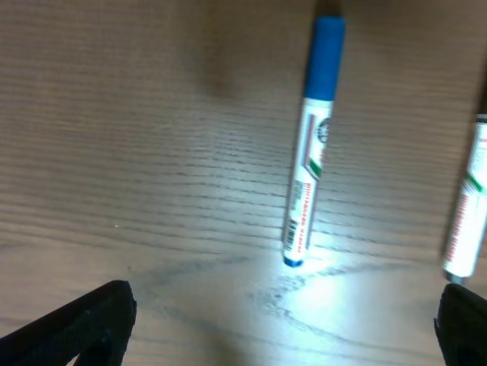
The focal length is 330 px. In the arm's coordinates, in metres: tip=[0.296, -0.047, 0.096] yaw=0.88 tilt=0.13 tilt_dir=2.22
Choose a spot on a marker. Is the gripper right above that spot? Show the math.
Marker: at (329, 24)
Spot straight below the gripper: (277, 181)
Gap right in the image ≈ 0.025 m
Gap up in the image ≈ 0.084 m
Image right, in the arm's axes = (cos(yaw), sin(yaw)) = (cos(0.88), sin(0.88)) = (0.637, 0.771)
Image up, in the arm's axes = (-sin(yaw), cos(yaw)) = (-0.771, 0.637)
Move = gap right × image right + gap up × image up = 0.025 × (0.637, 0.771) + 0.084 × (-0.771, 0.637) = (-0.049, 0.073) m
New position = tip + move = (0.296, -0.047) + (-0.049, 0.073) = (0.247, 0.026) m
Distance to move = √((-0.049)² + 0.073²) = 0.088 m
Lined up (within 0.02 m)? 0.088 ≥ 0.02, so no
